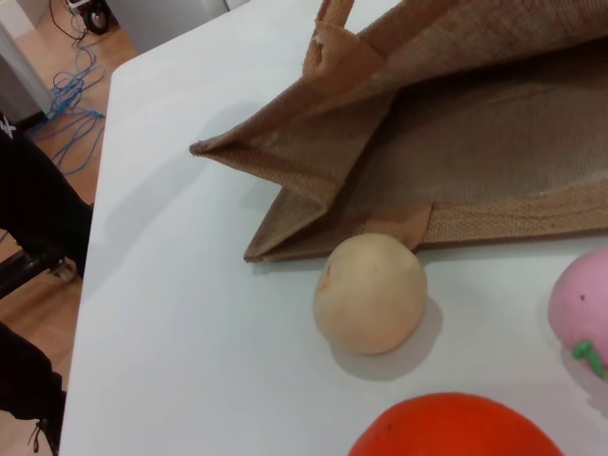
Give me the range from the camera to the spot at pixel (x=447, y=302).
295 mm

Which has more distance from the camera: the spot at pixel (x=98, y=57) or the spot at pixel (x=476, y=380)?
The spot at pixel (x=98, y=57)

For this photo, is the spot at pixel (x=351, y=114) or the spot at pixel (x=316, y=434) closer to the camera?
The spot at pixel (x=316, y=434)

Compute the depth of the spot at pixel (x=421, y=148) in camera coordinates.
373 mm

distance from camera to the spot at pixel (x=131, y=138)?
593 mm

